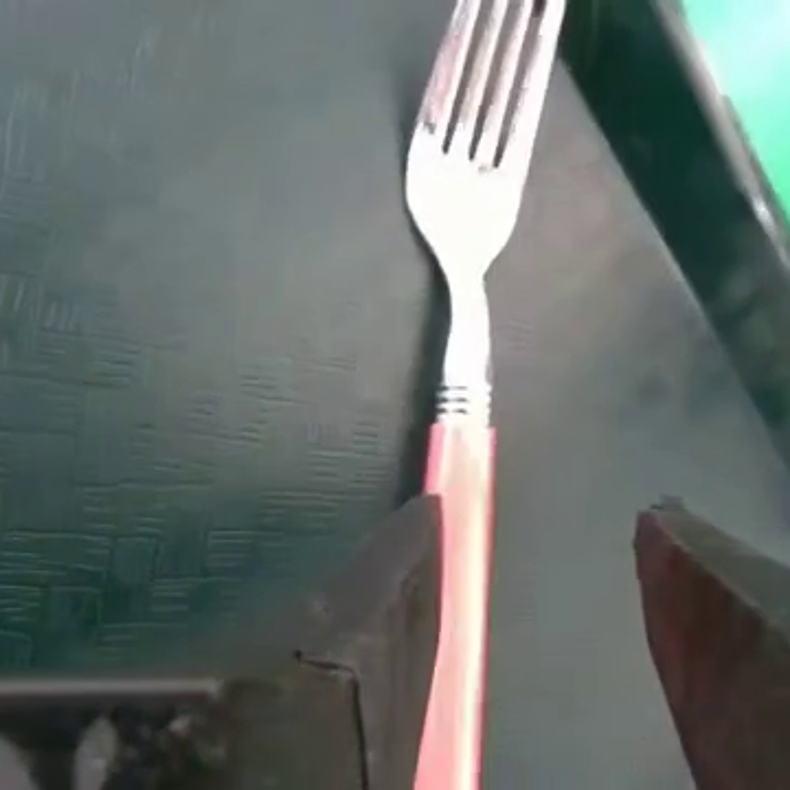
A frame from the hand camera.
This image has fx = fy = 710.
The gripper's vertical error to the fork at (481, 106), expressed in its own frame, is 0.06 m up.
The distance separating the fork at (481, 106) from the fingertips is 0.10 m.
